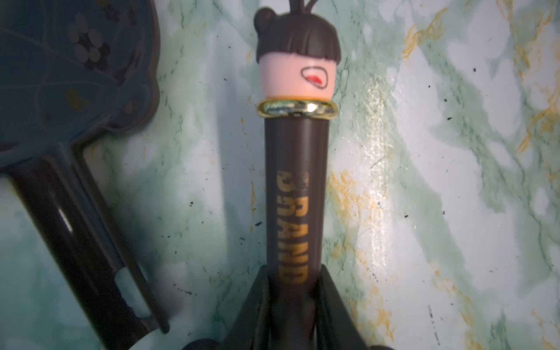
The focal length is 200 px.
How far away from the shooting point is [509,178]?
0.435 feet

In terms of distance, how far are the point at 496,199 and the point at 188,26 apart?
0.726 feet

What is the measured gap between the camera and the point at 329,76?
6.1cm

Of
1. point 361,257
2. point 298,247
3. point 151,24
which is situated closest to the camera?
point 298,247

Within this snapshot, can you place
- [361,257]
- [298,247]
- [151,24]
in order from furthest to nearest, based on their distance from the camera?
1. [361,257]
2. [151,24]
3. [298,247]

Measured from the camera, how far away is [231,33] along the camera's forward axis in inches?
4.52

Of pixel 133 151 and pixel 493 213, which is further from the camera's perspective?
pixel 493 213

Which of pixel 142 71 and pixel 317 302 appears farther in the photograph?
pixel 142 71

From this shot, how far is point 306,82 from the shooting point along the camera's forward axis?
0.059 metres

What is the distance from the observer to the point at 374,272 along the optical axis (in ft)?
0.415

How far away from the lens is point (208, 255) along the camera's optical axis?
0.384 feet

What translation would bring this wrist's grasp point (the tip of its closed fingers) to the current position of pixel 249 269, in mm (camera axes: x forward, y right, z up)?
(25, -25, -10)

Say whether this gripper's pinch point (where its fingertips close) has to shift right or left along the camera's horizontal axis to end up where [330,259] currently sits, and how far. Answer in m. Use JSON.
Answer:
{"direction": "right", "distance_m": 0.025}

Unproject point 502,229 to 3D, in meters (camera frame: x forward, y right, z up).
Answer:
(0.133, 0.143, -0.043)

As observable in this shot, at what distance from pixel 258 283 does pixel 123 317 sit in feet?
0.309

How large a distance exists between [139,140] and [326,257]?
5.09 inches

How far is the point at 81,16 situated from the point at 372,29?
0.163 metres

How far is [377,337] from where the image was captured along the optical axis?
128 mm

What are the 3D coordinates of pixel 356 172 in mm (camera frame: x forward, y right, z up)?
(124, 41, -6)

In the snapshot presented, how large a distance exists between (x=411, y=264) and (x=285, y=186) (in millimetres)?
115

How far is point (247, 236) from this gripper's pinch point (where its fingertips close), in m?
0.037

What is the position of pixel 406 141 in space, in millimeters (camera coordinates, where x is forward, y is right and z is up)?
(126, 73, 12)

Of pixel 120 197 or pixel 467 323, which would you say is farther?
pixel 467 323

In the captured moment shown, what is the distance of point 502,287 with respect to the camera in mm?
135

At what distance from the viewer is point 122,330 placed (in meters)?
0.107

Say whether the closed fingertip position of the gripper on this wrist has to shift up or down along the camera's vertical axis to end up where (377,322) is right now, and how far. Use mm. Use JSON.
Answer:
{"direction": "down", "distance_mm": 46}

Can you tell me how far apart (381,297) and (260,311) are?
10.1cm
